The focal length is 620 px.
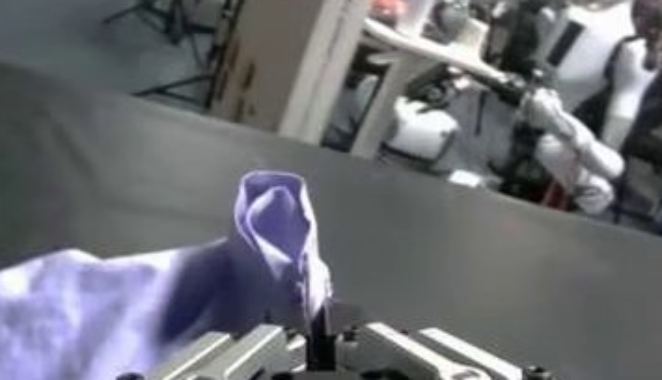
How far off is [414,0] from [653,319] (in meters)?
1.021

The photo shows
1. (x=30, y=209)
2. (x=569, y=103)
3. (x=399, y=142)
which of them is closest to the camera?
(x=30, y=209)

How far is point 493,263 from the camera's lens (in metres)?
0.628

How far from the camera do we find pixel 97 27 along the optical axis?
118.47 inches

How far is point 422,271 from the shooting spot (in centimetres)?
55.5

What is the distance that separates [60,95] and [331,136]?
229.2 centimetres

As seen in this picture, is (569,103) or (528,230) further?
(569,103)

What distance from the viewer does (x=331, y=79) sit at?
1.409m

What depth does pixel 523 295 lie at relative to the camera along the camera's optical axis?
1.953 feet

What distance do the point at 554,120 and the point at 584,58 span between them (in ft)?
1.100

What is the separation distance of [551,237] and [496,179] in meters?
1.753

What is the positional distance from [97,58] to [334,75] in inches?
67.06

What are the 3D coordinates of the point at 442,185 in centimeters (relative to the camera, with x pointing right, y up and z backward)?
(13.4, 0.6, -75.2)

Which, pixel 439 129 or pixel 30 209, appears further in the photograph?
pixel 439 129

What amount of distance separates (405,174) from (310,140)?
758 mm

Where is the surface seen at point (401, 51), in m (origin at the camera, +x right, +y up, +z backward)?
(0.174, 0.345, -1.527)

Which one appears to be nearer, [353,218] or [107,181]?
[107,181]

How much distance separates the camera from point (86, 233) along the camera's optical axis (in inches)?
16.10

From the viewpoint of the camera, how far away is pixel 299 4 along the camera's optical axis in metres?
1.448

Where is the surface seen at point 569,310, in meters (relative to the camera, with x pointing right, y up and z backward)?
(0.229, -0.115, -0.608)

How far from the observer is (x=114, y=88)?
2.497 metres

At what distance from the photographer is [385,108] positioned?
1.695 meters

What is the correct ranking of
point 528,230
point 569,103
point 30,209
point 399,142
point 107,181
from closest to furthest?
1. point 30,209
2. point 107,181
3. point 528,230
4. point 569,103
5. point 399,142
